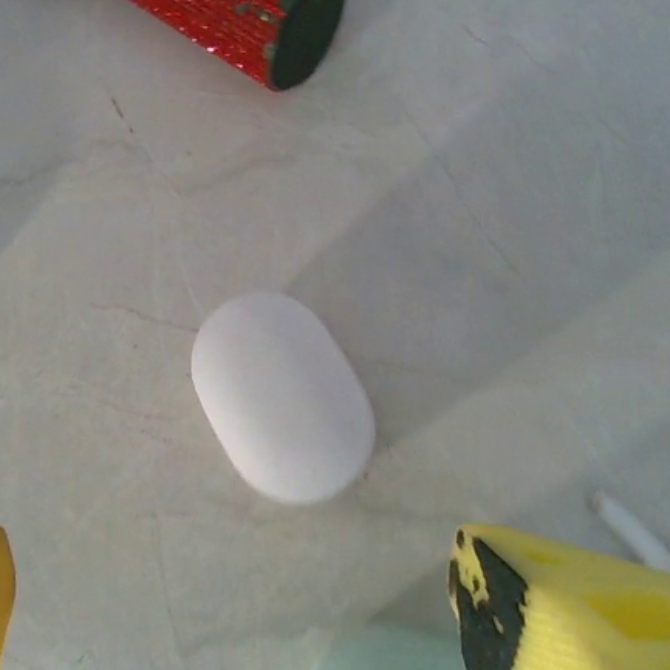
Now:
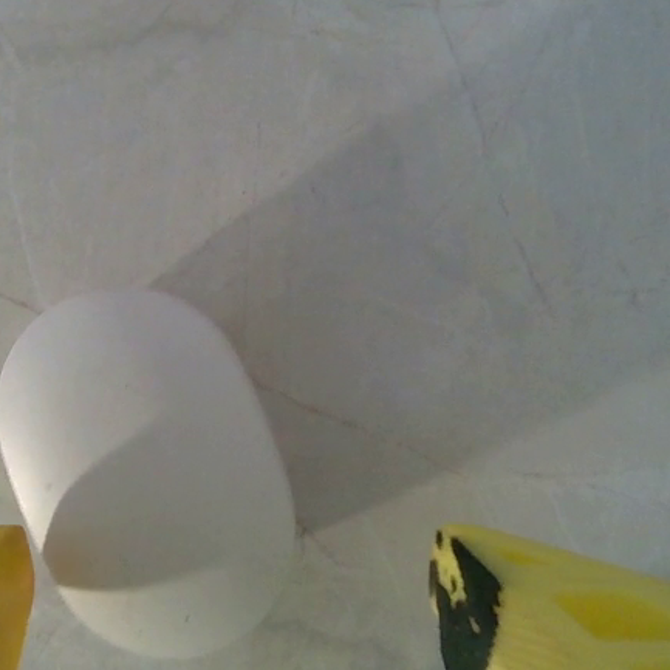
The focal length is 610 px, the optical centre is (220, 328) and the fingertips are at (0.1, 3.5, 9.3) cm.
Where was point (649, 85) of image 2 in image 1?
[550, 137]
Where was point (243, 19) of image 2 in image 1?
[301, 149]
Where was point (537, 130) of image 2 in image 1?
[488, 174]
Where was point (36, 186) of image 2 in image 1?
[195, 260]
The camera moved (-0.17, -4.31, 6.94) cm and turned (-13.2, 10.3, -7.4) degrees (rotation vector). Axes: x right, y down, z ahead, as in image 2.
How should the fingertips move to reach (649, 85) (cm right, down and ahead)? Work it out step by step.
In image 1: (550, 137)
Lens distortion: small
Without the rotation = (550, 137) rotated by (13.2, -10.3, 7.4) degrees = (473, 32)
Shift in x = 473 - 649 = -176 px
Pixels from centre = 473 - 220 = 253 px
Depth = (focal length * move right - pixels from centre * move ahead) / shift = (610 * (-0.17) - 253 * 6.94) / (-176) = (-103.7 - 1755.82) / (-176) = -1859.52 / (-176) = 10.6 cm
Right of the camera ≈ 7.6 cm
Down from the camera ≈ -4.3 cm
From the fingertips = (right, down, depth) - fingertips = (7.6, -4.3, 10.6) - (0.1, 3.5, 9.3) = (7.5, -7.8, 1.3) cm
Between the fingers? no
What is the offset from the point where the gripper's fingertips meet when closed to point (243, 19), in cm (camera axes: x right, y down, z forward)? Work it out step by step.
In image 1: (301, 149)
Lens distortion: small
Without the rotation = (301, 149) rotated by (13.2, -10.3, 7.4) degrees = (227, -8)
Shift in y = -8 - 19 = -27 px
Pixels from centre = -8 - 328 = -336 px
Depth = (focal length * move down - pixels from centre * move ahead) / shift = (610 * (-4.31) - (-336) * 6.94) / (-27) = (-2629.1 - (-2331.84)) / (-27) = -297.26 / (-27) = 11.0 cm
Right of the camera = (x - centre x) * depth / focal length = (243 - 220) * 11.0 / 610 = 0.4 cm
Down from the camera = (y - centre y) * depth / focal length = (19 - 328) * 11.0 / 610 = -5.6 cm
From the fingertips = (right, down, depth) - fingertips = (0.4, -5.6, 11.0) - (0.1, 3.5, 9.3) = (0.3, -9.1, 1.7) cm
Between the fingers? no
